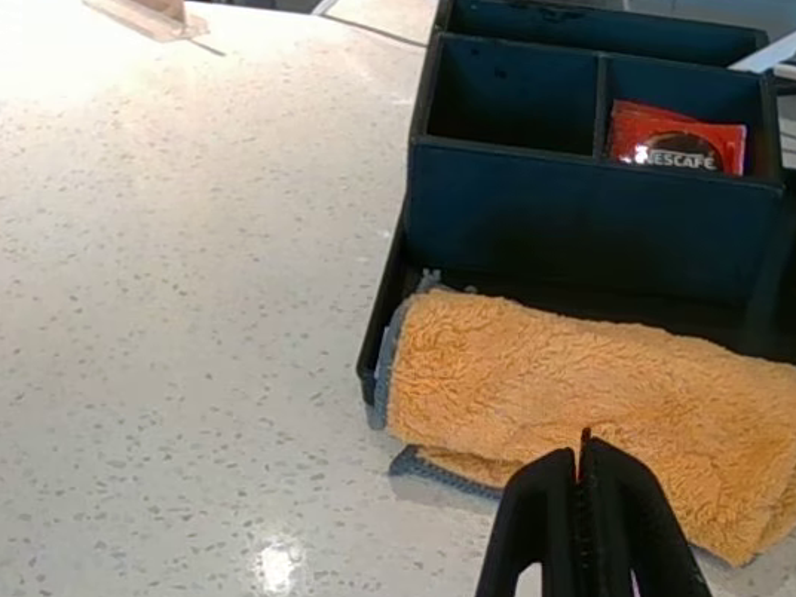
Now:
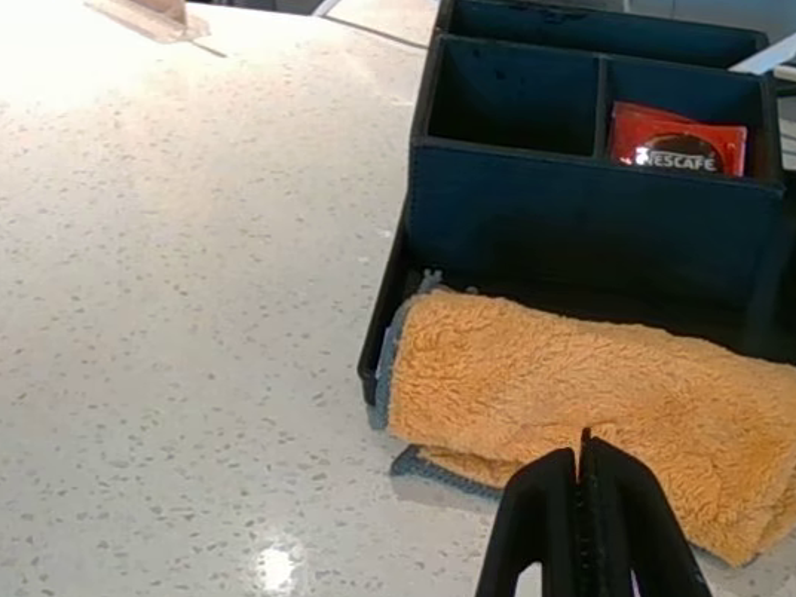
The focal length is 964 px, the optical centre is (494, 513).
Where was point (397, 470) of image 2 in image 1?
[395, 469]
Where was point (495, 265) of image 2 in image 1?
[493, 264]
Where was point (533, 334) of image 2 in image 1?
[532, 334]
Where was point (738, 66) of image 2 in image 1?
[738, 64]
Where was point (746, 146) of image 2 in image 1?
[745, 144]
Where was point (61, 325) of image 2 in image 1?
[59, 325]
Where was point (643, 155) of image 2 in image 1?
[643, 154]
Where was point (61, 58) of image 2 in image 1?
[60, 57]
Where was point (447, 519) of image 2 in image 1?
[446, 519]
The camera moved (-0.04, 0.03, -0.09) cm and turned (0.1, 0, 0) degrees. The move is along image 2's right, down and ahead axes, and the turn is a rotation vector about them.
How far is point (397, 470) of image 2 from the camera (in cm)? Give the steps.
In image 1: (395, 469)
Lens distortion: small
Corrected for the turn = (395, 469) rotated by (-0.1, 0, 0) degrees = (395, 471)
Parallax in x = 395 - 397 = -2 px, too small to triangulate
Depth ≈ 34.3 cm
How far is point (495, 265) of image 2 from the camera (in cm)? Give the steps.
In image 1: (493, 264)
Lens distortion: small
Corrected for the turn = (493, 264) rotated by (-0.1, 0, 0) degrees = (493, 266)
Parallax in x = 493 - 495 = -2 px, too small to triangulate
Depth ≈ 43.7 cm
